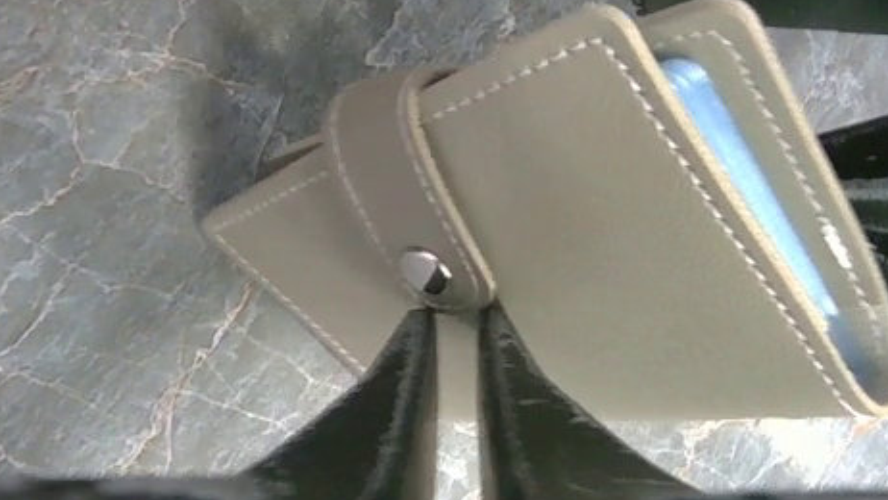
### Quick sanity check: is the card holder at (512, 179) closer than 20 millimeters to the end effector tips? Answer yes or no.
No.

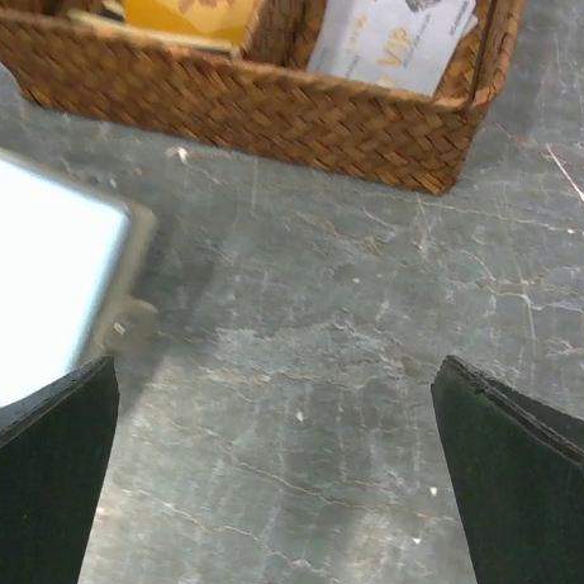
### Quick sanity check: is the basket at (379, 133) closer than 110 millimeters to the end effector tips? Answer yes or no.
No.

